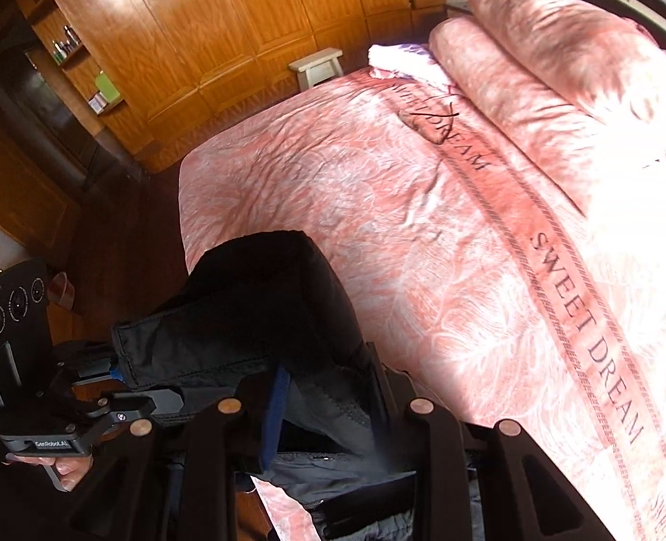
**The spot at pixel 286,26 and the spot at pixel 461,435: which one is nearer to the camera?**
The spot at pixel 461,435.

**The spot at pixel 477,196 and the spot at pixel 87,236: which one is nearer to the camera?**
The spot at pixel 477,196.

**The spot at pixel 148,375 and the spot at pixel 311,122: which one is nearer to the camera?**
The spot at pixel 148,375.

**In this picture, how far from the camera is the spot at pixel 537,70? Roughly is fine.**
38 cm.

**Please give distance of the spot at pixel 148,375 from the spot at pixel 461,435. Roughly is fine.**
15 cm.

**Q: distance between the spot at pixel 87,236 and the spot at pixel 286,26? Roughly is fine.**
206 cm.

